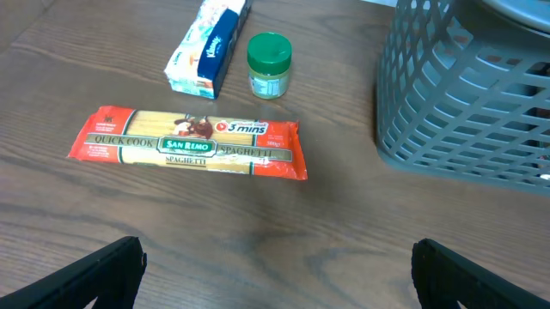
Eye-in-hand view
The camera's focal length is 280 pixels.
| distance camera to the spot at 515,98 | 225 mm |
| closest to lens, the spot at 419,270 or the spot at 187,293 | the spot at 419,270 |
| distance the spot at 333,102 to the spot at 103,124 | 350 mm |
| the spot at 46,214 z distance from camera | 354 mm |
